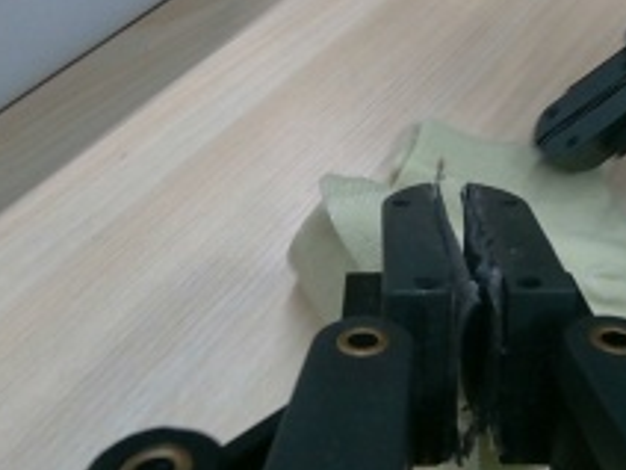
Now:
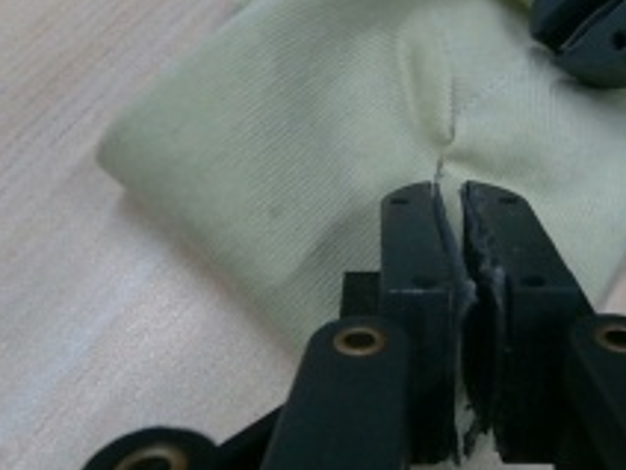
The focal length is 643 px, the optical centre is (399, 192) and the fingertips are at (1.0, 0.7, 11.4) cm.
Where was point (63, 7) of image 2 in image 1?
[282, 174]
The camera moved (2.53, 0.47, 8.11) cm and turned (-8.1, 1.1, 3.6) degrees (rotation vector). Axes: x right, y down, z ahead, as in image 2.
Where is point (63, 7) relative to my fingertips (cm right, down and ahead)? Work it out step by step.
In image 1: (282, 174)
Lens distortion: small
Corrected for the turn = (282, 174) rotated by (8.1, -1.1, -3.6) degrees = (264, 90)
Shift in x = 264 − 63 = 201 px
Pixels from centre = 264 − 399 = -135 px
Depth = (focal length × move right − pixels from centre × move ahead) ÷ shift = (643 × 2.53 − (-135) × 8.11) ÷ 201 = (1626.79 − (-1094.85)) ÷ 201 = 2721.64 ÷ 201 = 13.5 cm
Right of the camera = (x − centre x) × depth ÷ focal length = (63 − 399) × 13.5 ÷ 643 = -7.1 cm
Down from the camera = (y − centre y) × depth ÷ focal length = (7 − 192) × 13.5 ÷ 643 = -3.9 cm
Offset = (right, down, depth) − fingertips = (-7.1, -3.9, 13.5) − (1.0, 0.7, 11.4) = (-8.1, -4.6, 2.1) cm
Between the fingers? no
